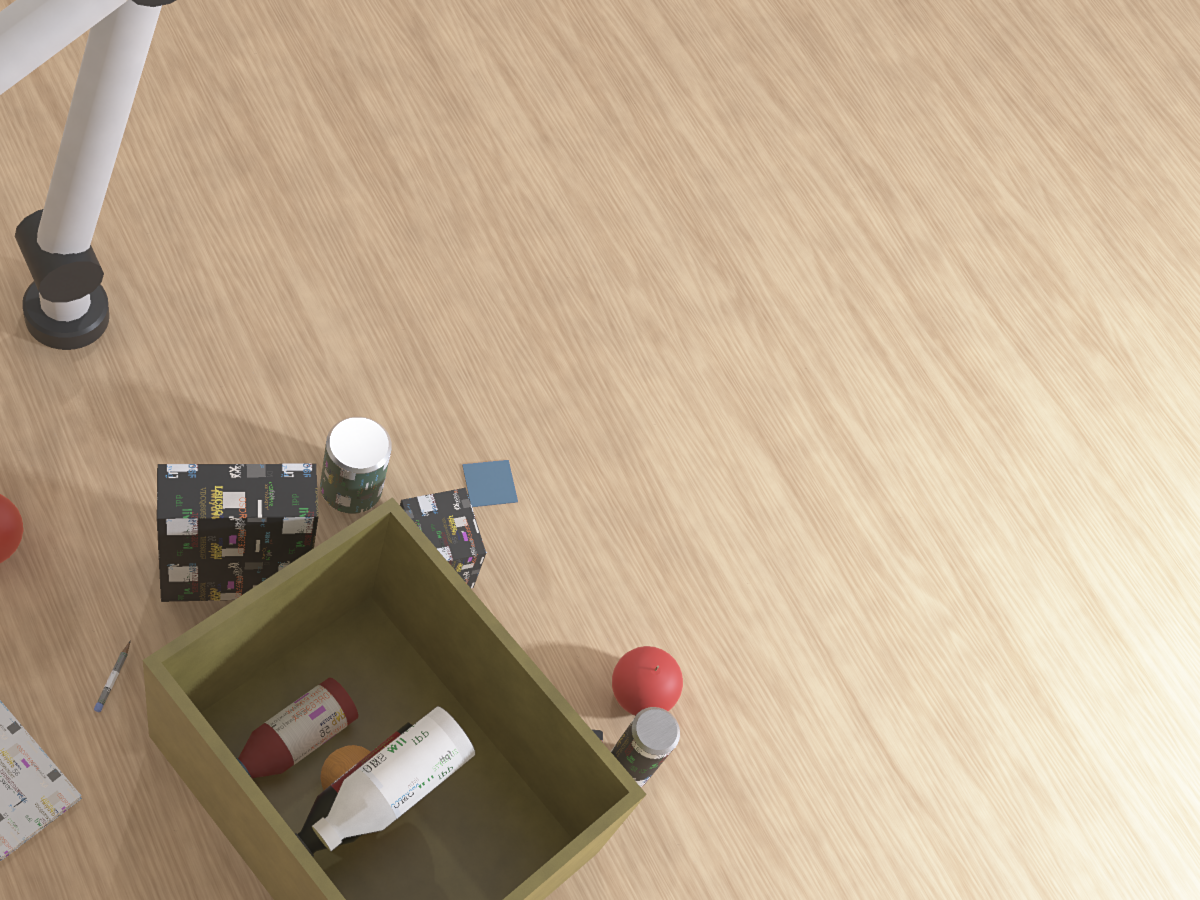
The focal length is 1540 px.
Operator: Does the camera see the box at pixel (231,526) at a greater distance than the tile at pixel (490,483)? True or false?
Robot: False.
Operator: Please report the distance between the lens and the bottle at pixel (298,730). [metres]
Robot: About 1.62 m.
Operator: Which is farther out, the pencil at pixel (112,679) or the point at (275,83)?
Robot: The point at (275,83).
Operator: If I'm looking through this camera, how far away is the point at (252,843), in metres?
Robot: About 1.52 m.
